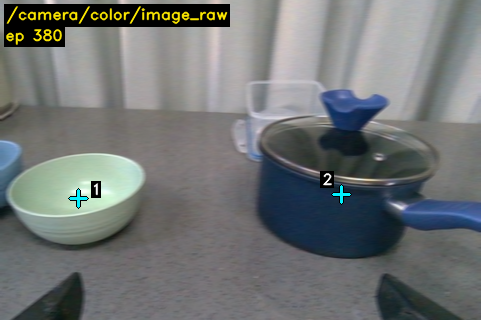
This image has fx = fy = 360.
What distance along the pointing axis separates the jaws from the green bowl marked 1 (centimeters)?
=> 29.2
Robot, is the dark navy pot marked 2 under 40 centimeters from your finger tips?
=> yep
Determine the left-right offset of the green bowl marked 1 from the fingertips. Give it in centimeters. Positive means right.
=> -14.6
